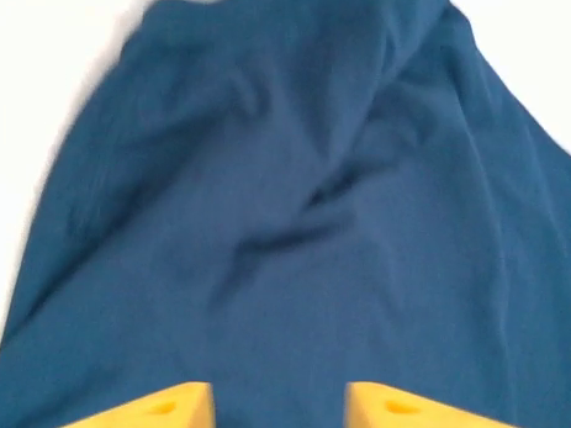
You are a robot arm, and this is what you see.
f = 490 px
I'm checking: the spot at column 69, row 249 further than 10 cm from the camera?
Yes
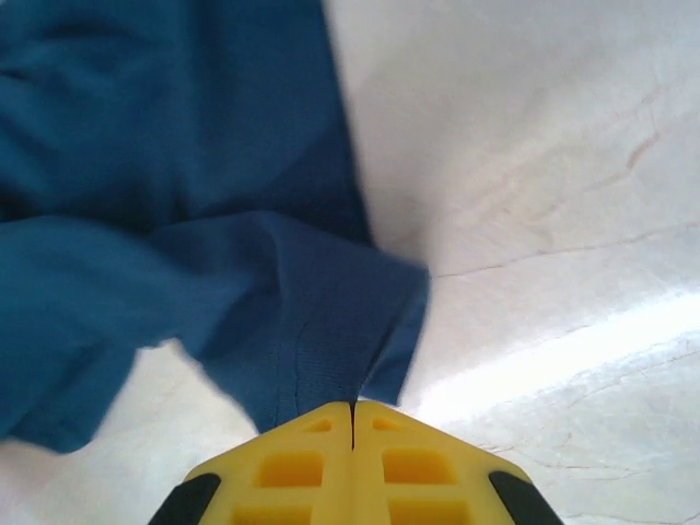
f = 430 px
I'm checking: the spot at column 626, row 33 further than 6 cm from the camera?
Yes
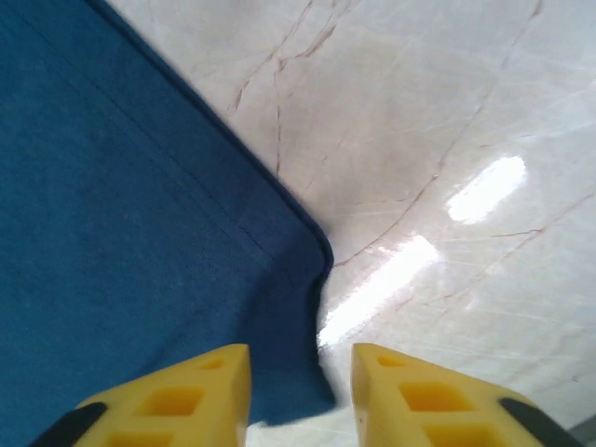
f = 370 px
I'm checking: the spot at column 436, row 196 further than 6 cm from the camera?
Yes
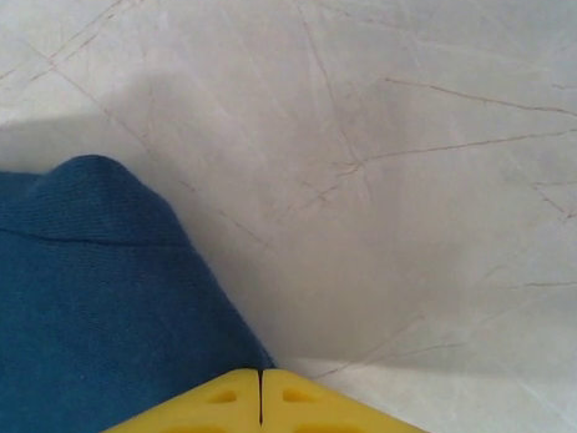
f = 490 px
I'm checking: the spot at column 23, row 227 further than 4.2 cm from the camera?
Yes
